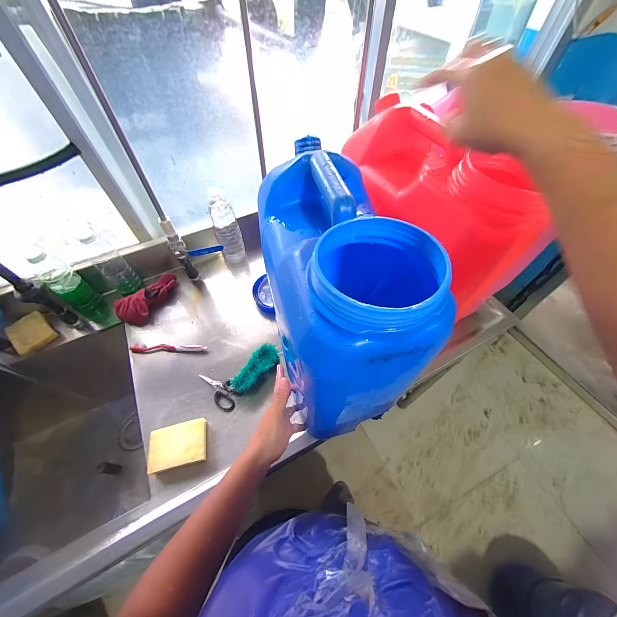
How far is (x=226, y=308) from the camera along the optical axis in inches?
34.42

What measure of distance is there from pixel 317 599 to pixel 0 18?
853mm

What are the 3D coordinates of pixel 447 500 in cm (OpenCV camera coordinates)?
(59.4, 82.0, 115.2)

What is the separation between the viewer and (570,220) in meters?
0.217

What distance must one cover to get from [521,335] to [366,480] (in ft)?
3.836

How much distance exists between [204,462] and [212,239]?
564 millimetres

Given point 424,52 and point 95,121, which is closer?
point 95,121

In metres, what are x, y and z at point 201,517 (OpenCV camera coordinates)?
(-0.137, 0.266, 0.343)

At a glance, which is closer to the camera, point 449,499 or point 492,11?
point 492,11

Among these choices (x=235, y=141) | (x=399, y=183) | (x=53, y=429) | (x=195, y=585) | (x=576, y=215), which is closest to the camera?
(x=576, y=215)

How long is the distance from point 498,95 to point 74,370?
1081mm

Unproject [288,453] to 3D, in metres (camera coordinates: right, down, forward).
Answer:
(-0.038, 0.279, 0.517)

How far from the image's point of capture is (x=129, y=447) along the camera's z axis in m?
0.843

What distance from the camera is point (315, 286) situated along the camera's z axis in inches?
8.97

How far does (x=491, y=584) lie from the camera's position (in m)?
0.975

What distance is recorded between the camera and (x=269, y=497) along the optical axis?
3.745ft

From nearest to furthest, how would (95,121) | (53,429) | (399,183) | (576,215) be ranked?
(576,215), (399,183), (95,121), (53,429)

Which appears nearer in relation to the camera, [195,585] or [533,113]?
[533,113]

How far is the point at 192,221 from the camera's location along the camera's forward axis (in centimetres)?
80.3

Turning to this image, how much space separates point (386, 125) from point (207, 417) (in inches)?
24.83

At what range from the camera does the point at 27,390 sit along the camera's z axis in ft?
2.746

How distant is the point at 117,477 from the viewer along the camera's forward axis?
777 mm

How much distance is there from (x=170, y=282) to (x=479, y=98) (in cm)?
72.0
